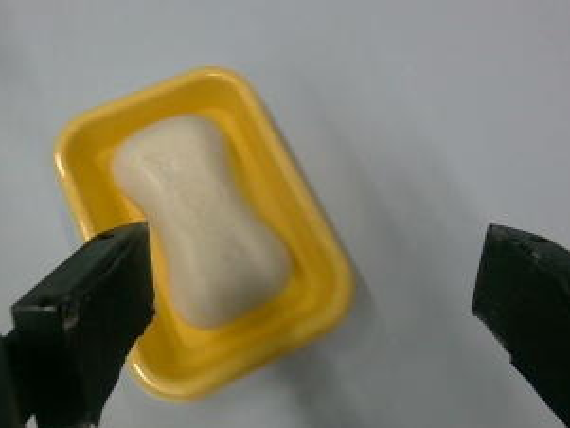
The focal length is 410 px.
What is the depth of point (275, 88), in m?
0.23
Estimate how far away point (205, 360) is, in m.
0.16
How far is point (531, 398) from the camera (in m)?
0.19
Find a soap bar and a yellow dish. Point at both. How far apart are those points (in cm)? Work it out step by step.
Soap bar: pixel (226, 260), depth ~ 15.9 cm
Yellow dish: pixel (184, 360), depth ~ 16.8 cm
Difference across the image ~ 4.6 cm
Depth difference = 16.8 - 15.9 = 0.9 cm
Total distance = sqrt(difference across the image**2 + depth difference**2) = sqrt(4.6**2 + 0.9**2) = 4.7 cm
